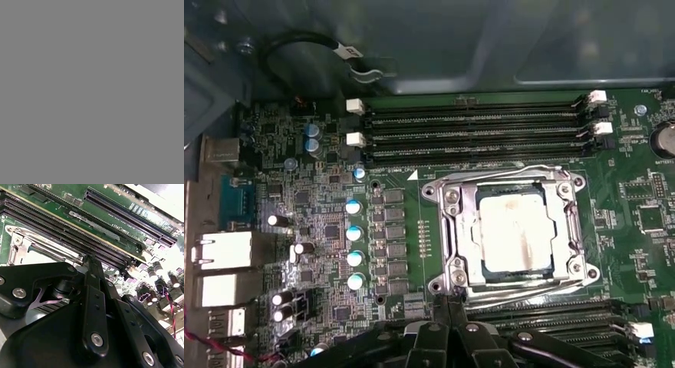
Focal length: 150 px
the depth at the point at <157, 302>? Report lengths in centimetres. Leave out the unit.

19.9

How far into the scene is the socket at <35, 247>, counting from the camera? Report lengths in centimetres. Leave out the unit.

15.9

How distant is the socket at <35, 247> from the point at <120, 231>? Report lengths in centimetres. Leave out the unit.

9.0

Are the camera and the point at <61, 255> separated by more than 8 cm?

Yep.

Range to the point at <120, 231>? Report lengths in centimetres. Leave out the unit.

14.6

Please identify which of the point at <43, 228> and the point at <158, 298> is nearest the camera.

point at <43, 228>

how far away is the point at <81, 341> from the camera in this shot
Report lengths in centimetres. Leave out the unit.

6.3

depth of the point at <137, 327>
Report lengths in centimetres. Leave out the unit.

8.7

